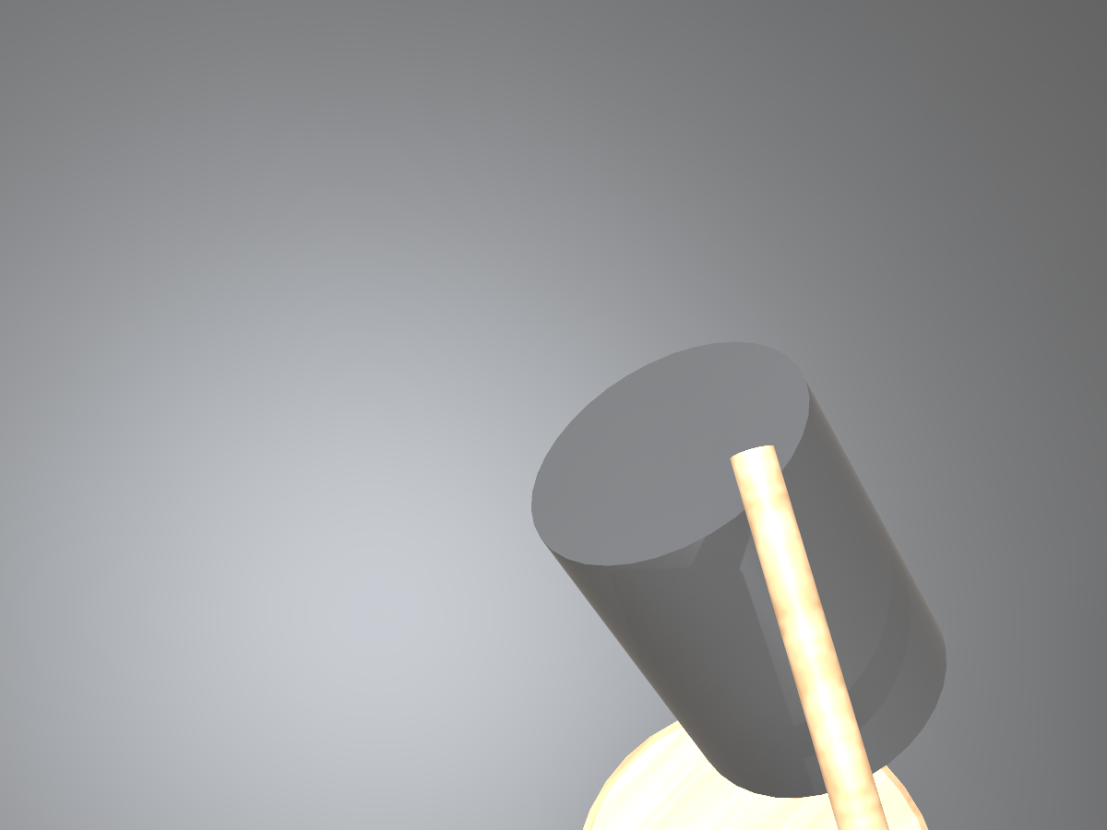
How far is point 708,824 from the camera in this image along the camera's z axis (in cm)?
47.7

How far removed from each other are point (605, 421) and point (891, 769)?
0.757ft

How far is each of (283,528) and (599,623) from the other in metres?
0.133

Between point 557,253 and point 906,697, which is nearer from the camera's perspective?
point 906,697

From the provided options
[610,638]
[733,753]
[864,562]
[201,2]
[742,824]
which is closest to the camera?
[864,562]

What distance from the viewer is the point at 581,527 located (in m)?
0.315

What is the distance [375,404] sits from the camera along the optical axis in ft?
1.792

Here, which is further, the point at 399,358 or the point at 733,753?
the point at 399,358

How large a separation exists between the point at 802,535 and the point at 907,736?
7.5 centimetres

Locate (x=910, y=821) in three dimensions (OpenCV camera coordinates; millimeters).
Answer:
(129, 147, 475)

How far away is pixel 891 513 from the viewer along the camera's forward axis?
52.6cm

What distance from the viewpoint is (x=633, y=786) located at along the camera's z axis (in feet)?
1.581

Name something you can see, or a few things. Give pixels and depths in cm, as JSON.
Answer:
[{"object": "mug", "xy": [699, 571], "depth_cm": 29.6}]

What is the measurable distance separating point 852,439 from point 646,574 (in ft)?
0.853

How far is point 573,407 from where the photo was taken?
1.783 feet

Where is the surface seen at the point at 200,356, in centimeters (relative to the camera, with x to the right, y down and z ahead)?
(-14.9, -2.5, 55.5)

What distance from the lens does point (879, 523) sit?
0.333 meters

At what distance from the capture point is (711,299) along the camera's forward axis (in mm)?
557
